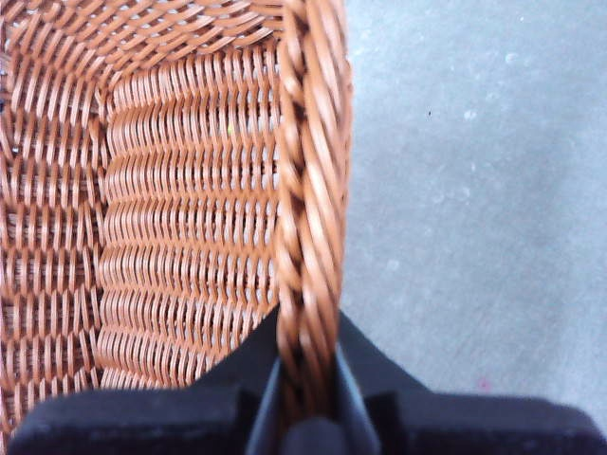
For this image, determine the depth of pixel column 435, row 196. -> It's about 423 mm away.
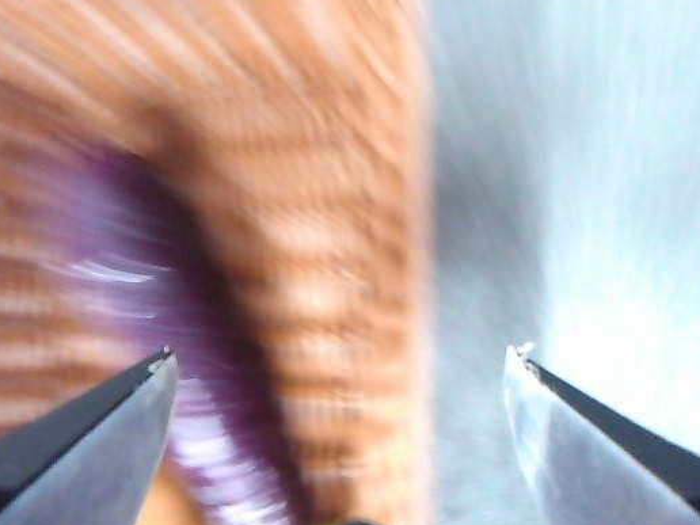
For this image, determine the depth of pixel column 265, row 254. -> It's about 216 mm away.
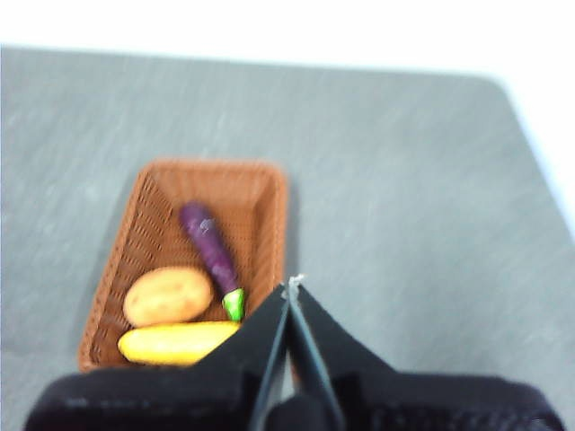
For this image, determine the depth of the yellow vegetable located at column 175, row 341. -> It's about 412 mm away.
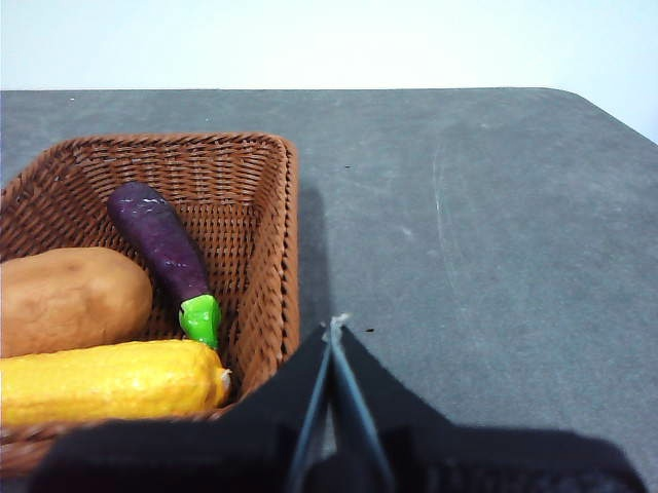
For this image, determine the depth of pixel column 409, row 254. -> It's about 364 mm away.
